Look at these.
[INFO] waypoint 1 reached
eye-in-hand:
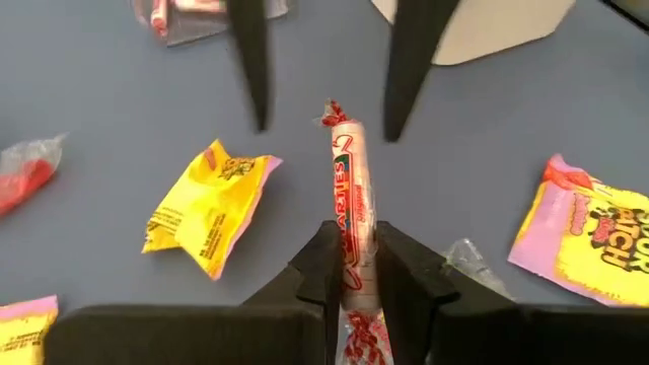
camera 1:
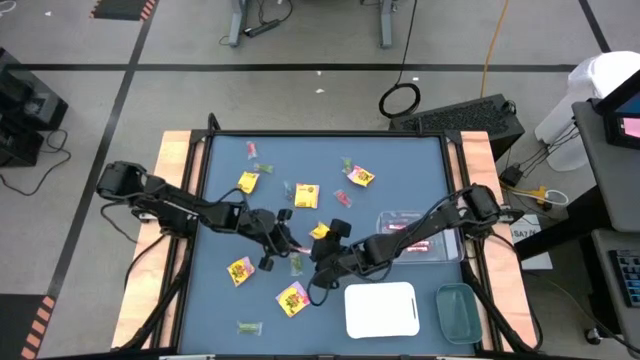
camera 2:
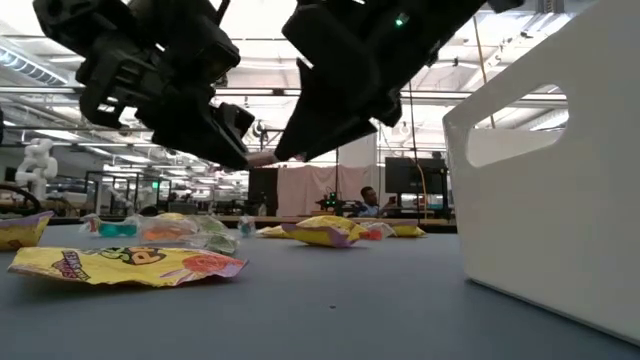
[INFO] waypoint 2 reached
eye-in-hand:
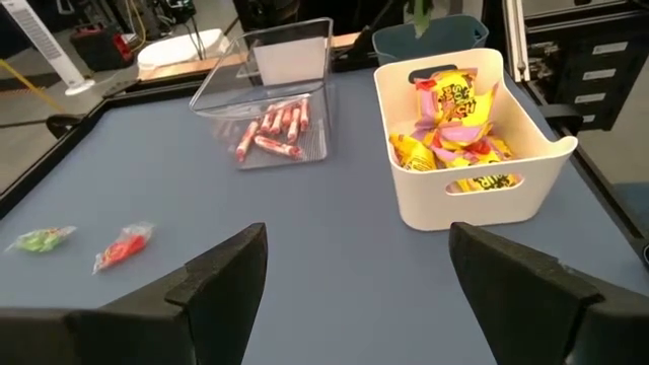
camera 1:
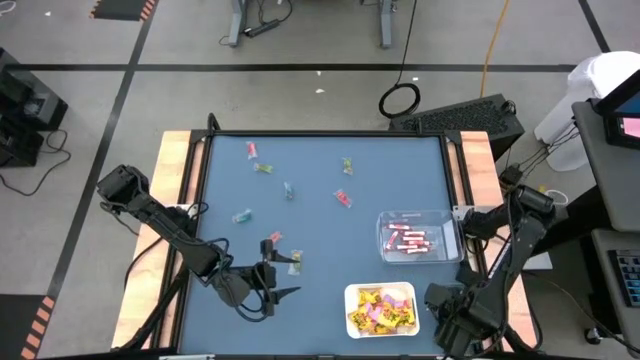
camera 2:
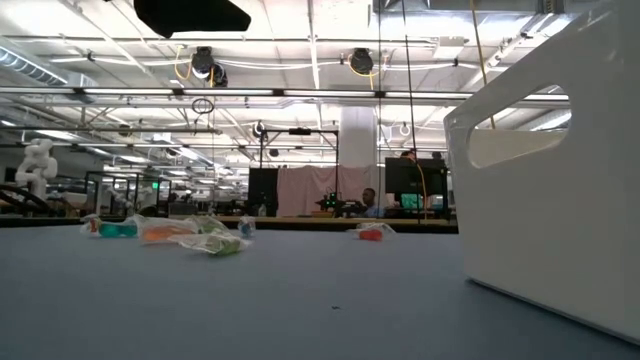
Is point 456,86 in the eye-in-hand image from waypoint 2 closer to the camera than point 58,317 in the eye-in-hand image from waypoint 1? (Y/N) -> N.
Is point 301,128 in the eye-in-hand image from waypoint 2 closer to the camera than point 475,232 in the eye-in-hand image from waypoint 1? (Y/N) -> N.
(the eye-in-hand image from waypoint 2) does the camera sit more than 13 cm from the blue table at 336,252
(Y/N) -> Y.
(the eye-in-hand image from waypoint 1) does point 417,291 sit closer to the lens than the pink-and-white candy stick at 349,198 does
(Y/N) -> Y.
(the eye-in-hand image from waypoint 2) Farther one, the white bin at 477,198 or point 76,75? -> Point 76,75.
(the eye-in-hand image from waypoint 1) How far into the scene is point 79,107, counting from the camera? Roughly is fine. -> 26 cm.
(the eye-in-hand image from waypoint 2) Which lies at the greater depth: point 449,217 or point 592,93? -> Point 592,93.
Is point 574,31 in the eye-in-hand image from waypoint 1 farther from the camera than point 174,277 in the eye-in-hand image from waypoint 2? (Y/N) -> Y.
